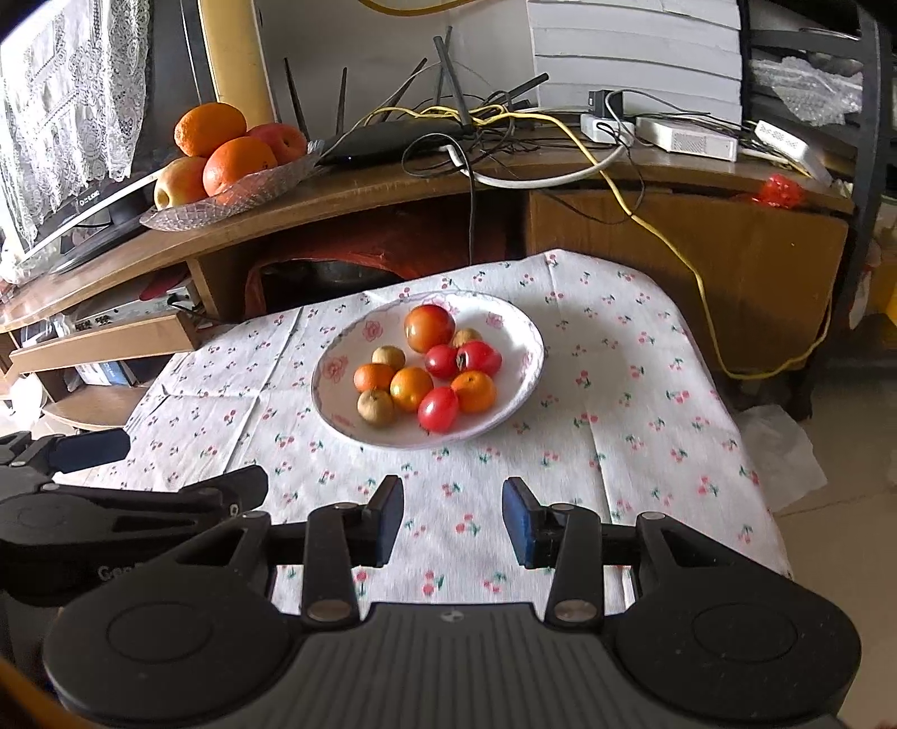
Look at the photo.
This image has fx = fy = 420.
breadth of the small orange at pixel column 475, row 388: 3 cm.
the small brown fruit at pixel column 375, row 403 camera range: 29 cm.
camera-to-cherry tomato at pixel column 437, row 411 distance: 28 cm.
